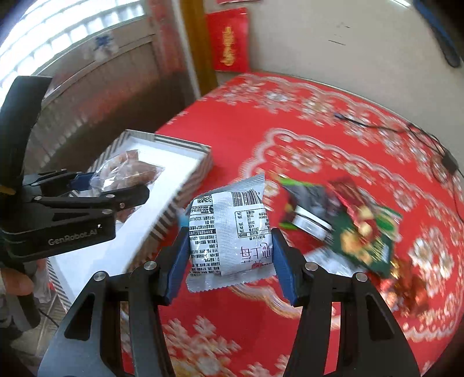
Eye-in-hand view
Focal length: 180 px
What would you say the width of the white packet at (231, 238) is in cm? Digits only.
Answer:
5.1
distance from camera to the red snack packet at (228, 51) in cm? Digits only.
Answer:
50.4
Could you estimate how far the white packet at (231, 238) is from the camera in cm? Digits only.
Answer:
10.6
